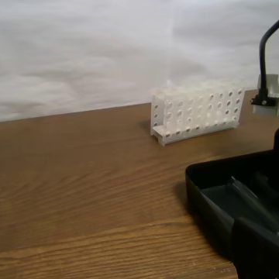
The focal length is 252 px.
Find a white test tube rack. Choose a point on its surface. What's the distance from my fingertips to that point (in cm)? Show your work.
Where the fingertips would meet: at (105, 233), depth ~ 9.6 cm
White test tube rack: at (197, 112), depth ~ 48.0 cm
Forward = object depth - fingertip depth = 48.0 - 9.6 = 38.4 cm
Right of the fingertips ~ 17.7 cm
Down from the fingertips ~ -8.8 cm
Distance = sqrt(forward**2 + right**2 + down**2) = sqrt(38.4**2 + 17.7**2 + (-8.8)**2) = 43.2 cm
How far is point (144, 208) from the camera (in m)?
0.344
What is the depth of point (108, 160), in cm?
44.9
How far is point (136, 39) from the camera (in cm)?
57.8
